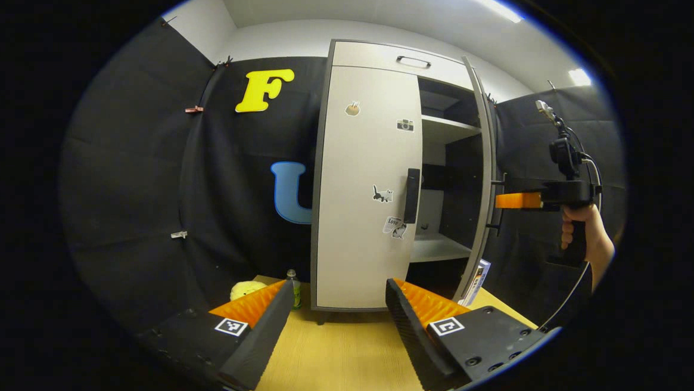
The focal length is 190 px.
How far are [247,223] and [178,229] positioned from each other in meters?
0.39

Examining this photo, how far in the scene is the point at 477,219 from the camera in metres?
0.54

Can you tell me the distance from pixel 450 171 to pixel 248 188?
91.1 centimetres

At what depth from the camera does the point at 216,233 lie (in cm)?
79.1

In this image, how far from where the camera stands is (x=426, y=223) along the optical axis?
31.25 inches

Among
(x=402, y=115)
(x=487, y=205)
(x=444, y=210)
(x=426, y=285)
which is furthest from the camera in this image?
(x=444, y=210)

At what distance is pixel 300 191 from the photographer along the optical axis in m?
0.82

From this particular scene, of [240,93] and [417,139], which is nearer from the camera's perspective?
[417,139]

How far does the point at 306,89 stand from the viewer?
79.0cm

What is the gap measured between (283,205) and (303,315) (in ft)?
1.79

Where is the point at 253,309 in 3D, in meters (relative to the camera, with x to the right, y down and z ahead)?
(-0.057, 0.081, 0.088)

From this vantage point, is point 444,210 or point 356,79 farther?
point 444,210

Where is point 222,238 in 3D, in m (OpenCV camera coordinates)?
(-0.633, 0.254, 0.802)

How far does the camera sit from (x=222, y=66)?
69.6 cm

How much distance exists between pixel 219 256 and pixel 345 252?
2.530ft

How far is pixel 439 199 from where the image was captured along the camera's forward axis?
78.7 cm

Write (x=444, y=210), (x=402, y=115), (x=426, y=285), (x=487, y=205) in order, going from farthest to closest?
(x=444, y=210) → (x=426, y=285) → (x=402, y=115) → (x=487, y=205)

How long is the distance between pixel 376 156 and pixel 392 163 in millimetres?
44

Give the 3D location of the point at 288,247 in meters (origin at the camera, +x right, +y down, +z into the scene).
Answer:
(-0.276, 0.278, 0.839)

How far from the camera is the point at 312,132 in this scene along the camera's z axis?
2.647ft

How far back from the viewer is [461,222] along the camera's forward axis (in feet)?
2.08

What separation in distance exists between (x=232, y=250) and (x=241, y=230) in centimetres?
14.8

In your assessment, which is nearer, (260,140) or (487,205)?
(487,205)
